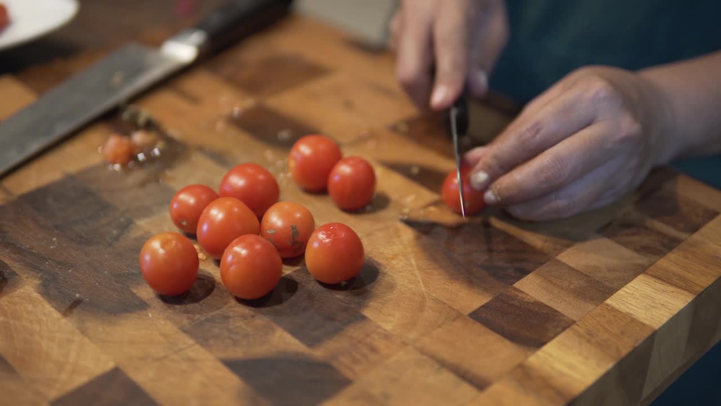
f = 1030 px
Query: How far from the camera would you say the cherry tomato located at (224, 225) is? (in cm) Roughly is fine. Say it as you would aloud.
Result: Forty-four centimetres.
